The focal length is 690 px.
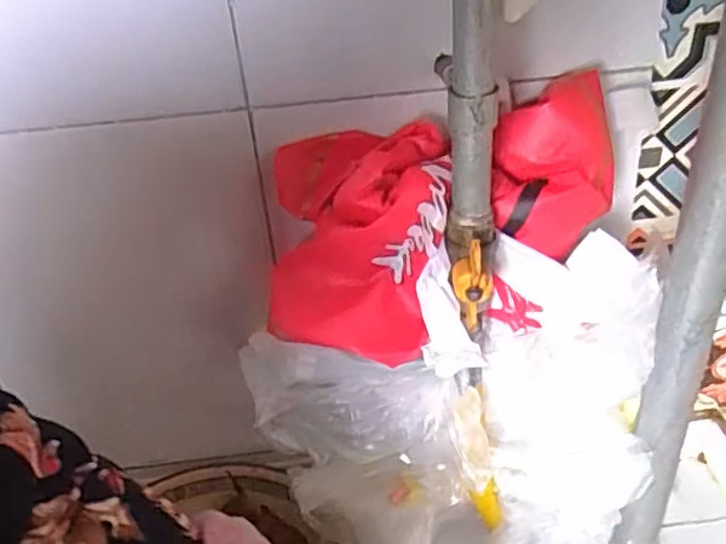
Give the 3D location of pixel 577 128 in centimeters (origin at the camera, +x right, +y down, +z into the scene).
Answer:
(12.4, -8.3, 40.1)

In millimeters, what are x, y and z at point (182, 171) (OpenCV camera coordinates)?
(-118, -66, 454)

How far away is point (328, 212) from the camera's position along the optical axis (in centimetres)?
41.9

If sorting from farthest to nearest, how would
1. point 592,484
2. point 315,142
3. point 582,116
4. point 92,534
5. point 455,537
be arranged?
point 455,537 → point 592,484 → point 315,142 → point 582,116 → point 92,534

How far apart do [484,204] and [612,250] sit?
10.0cm

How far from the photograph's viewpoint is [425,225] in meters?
0.40

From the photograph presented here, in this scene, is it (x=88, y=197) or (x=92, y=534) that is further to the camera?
(x=88, y=197)

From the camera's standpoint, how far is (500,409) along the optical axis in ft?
1.54

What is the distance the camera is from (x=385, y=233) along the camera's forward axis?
401 mm

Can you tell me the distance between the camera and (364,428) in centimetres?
45.5

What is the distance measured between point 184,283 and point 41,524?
0.26 metres

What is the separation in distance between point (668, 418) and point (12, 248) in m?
0.46

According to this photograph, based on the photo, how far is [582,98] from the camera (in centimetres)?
39.6

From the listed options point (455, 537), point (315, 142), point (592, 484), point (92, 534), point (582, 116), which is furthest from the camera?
point (455, 537)

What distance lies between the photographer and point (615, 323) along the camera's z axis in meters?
0.45

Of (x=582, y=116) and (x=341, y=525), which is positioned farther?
(x=341, y=525)

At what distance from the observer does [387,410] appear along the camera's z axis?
45.5 centimetres

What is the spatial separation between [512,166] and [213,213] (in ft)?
0.67

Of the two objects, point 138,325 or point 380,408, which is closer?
point 380,408

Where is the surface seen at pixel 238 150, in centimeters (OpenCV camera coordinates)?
(-8.0, -7.9, 44.8)

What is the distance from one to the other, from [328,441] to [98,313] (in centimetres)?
19.0

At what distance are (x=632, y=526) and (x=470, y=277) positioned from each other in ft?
0.99

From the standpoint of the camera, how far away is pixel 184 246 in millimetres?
489
